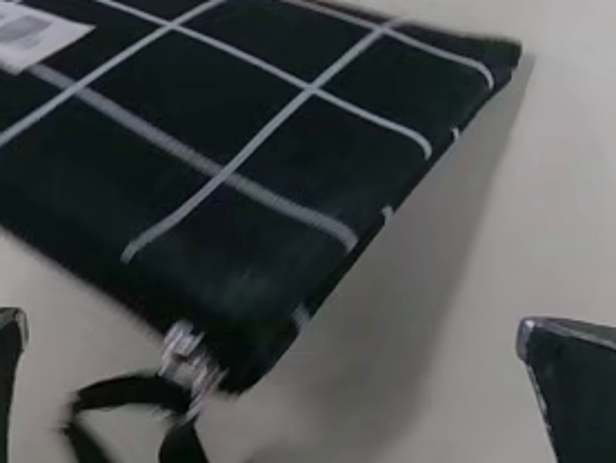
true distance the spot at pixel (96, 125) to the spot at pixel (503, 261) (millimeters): 97
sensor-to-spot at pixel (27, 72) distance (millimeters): 206
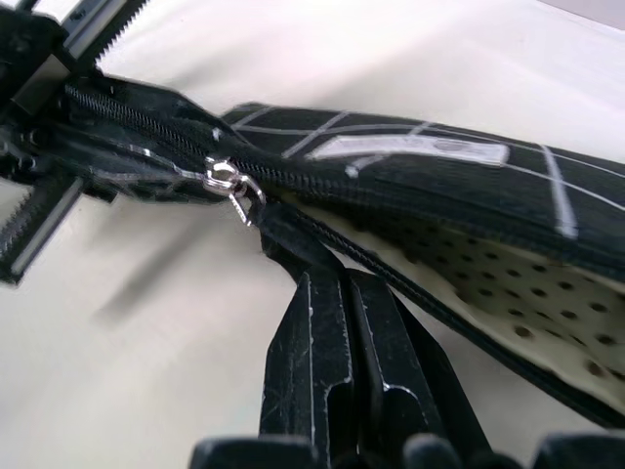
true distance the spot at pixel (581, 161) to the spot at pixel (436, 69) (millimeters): 149
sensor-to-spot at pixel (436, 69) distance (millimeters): 232
